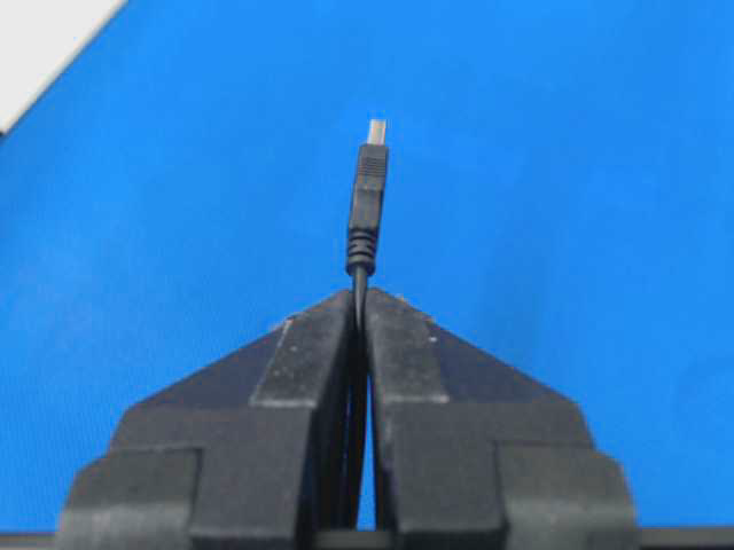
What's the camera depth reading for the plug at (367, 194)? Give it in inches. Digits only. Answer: 6.3
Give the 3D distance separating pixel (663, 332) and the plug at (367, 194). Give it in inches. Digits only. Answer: 5.0
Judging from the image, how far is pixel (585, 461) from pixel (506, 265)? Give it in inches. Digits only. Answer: 6.8
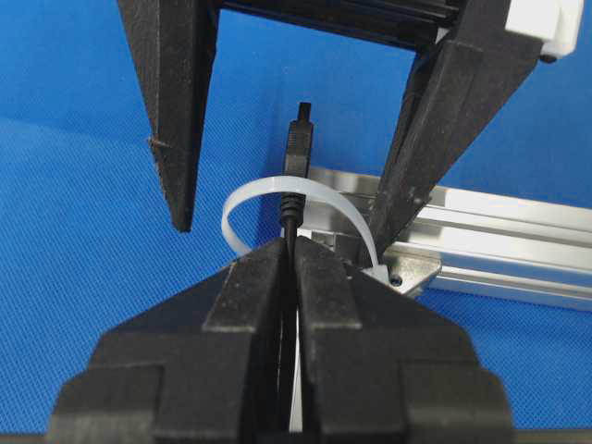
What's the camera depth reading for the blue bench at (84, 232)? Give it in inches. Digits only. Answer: 9.0
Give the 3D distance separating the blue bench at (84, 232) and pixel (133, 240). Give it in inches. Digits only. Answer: 0.7
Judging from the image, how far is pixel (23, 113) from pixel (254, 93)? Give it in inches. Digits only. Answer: 3.9
